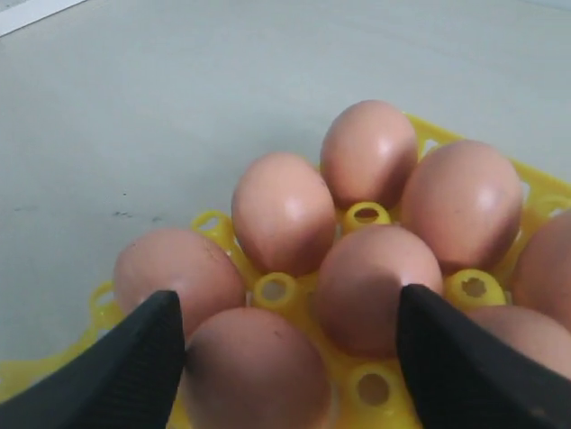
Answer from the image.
camera to pixel (472,119) distance pls
27.7 centimetres.
In this picture, how far from the camera is the brown eggs at (281,210)?
About 16.6 centimetres.
Which one's nearer, pixel (240,357) or pixel (523,406)?
Pixel (523,406), by the look of it.
